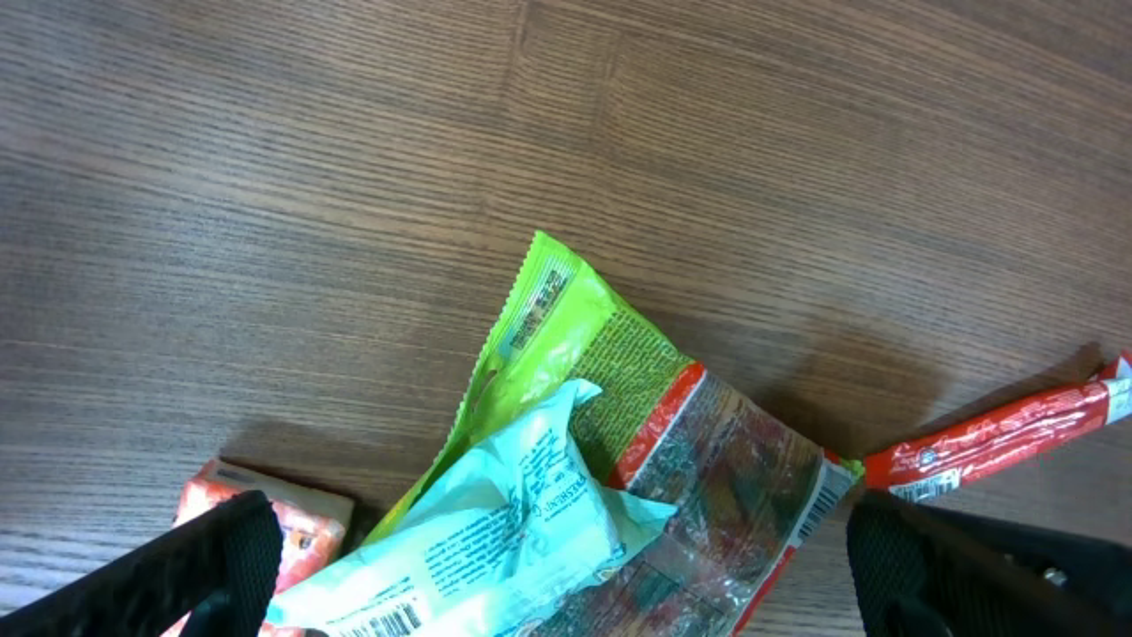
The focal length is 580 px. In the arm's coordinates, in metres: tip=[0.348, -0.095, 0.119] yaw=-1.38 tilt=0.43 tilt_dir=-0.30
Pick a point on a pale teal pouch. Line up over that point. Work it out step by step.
Pale teal pouch: pixel (517, 533)
Spot straight below the gripper: (496, 386)
Error right in the picture ≈ 0.003 m
Error up in the picture ≈ -0.040 m
Picture right, in the arm's axes = (cos(yaw), sin(yaw)) = (cos(-1.38), sin(-1.38)) = (0.190, -0.982)
Picture up, in the arm's axes = (-sin(yaw), cos(yaw)) = (0.982, 0.190)
Move = error right × picture right + error up × picture up = 0.003 × (0.190, -0.982) + (-0.040) × (0.982, 0.190) = (-0.039, -0.011) m
New position = tip + move = (0.348, -0.095) + (-0.039, -0.011) = (0.309, -0.106) m
Length of the move = √((-0.039)² + (-0.011)²) = 0.041 m
Lined up to begin with (within 0.02 m)? 0.041 ≥ 0.02, so no
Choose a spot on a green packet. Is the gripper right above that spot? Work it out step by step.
Green packet: pixel (681, 443)
Spot straight below the gripper: (496, 386)
Error right in the picture ≈ 0.071 m
Error up in the picture ≈ -0.024 m
Picture right, in the arm's axes = (cos(yaw), sin(yaw)) = (cos(-1.38), sin(-1.38)) = (0.190, -0.982)
Picture up, in the arm's axes = (-sin(yaw), cos(yaw)) = (0.982, 0.190)
Move = error right × picture right + error up × picture up = 0.071 × (0.190, -0.982) + (-0.024) × (0.982, 0.190) = (-0.010, -0.074) m
New position = tip + move = (0.348, -0.095) + (-0.010, -0.074) = (0.338, -0.169) m
Length of the move = √((-0.010)² + (-0.074)²) = 0.075 m
Lined up (within 0.02 m)? 0.075 ≥ 0.02, so no
